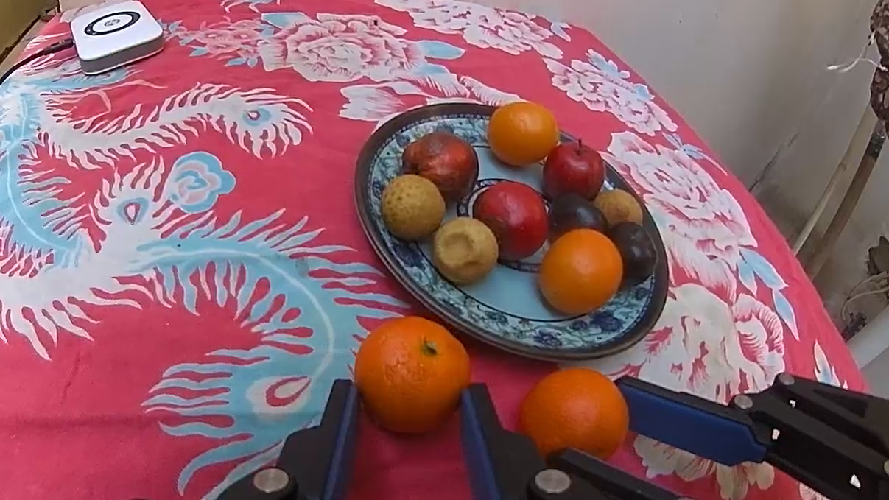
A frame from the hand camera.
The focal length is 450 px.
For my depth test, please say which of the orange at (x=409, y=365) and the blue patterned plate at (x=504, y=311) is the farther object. the blue patterned plate
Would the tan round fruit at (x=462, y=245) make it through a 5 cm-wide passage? yes
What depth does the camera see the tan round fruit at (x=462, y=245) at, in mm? 156 mm
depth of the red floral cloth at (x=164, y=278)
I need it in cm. 14.9 cm
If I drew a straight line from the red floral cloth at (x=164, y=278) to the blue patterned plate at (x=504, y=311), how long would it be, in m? 0.126 m
